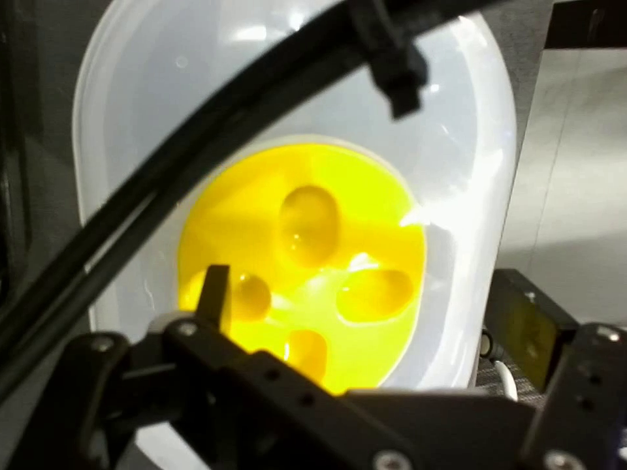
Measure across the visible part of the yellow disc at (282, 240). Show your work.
Actual size ~ 9.0 cm
Edges: (199, 199), (417, 308)
Size in the image = sqrt((417 - 199)**2 + (308 - 199)**2) = 244 px
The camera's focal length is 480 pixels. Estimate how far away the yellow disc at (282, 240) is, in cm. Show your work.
Depth = focal length * actual size / size in the image = 480 * 9.0 / 244 = 17.7 cm
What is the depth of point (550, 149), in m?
1.196
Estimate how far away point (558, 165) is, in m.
1.211
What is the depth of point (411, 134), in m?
0.242
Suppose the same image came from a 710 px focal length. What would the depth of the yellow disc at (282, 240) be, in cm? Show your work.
Depth = focal length * actual size / size in the image = 710 * 9.0 / 244 = 26.2 cm
